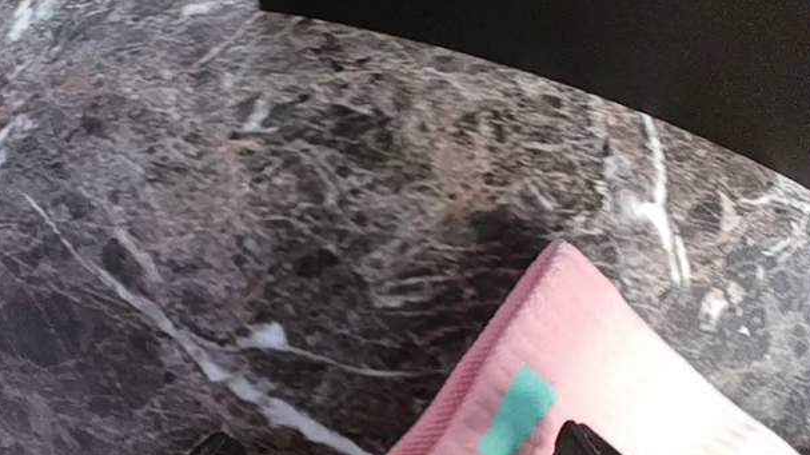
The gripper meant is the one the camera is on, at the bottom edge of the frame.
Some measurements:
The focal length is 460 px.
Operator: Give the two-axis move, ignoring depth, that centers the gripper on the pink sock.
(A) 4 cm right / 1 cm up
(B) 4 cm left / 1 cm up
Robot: (A)
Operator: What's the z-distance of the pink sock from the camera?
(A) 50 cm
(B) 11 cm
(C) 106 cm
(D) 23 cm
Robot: (B)
